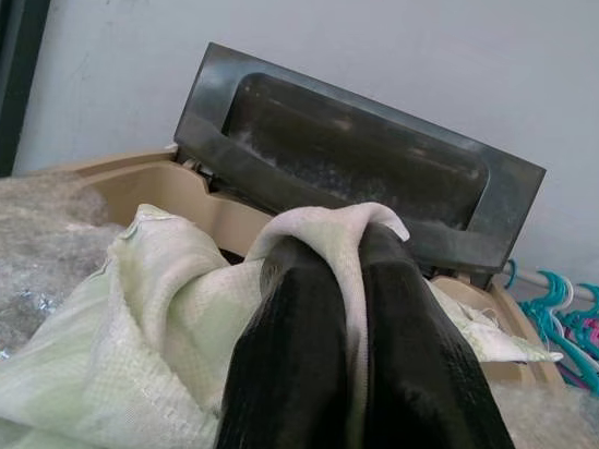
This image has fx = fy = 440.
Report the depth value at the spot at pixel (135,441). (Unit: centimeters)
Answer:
7.6 cm
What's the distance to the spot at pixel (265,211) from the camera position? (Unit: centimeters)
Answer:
59.3 cm
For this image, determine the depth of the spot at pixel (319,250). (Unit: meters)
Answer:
0.076 m
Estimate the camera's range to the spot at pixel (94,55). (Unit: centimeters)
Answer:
73.3 cm
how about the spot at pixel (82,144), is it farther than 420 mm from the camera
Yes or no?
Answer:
yes
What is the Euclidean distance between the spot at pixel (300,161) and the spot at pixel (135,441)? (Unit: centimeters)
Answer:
51.7 cm
